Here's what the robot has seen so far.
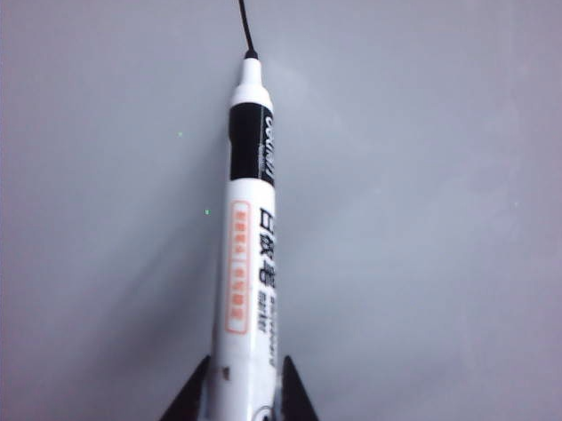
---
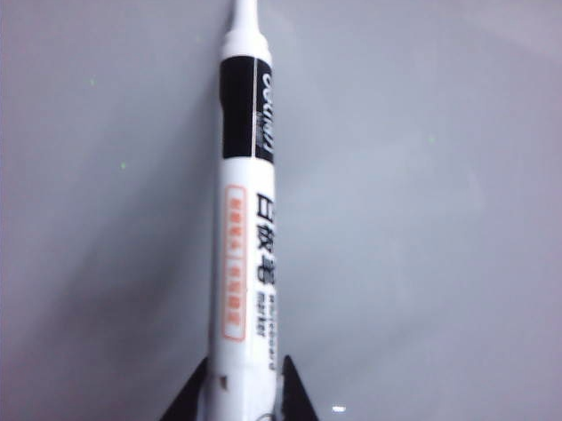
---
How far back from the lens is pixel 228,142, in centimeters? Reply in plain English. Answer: Estimated at 9.7 centimeters.
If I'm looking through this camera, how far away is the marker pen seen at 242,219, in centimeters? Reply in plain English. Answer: Roughly 8.9 centimeters from the viewpoint.
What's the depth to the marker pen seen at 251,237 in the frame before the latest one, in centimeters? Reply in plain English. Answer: The marker pen seen at 251,237 in the frame before the latest one sits about 9.6 centimeters away.
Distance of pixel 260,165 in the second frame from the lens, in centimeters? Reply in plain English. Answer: 9.6 centimeters from the camera.
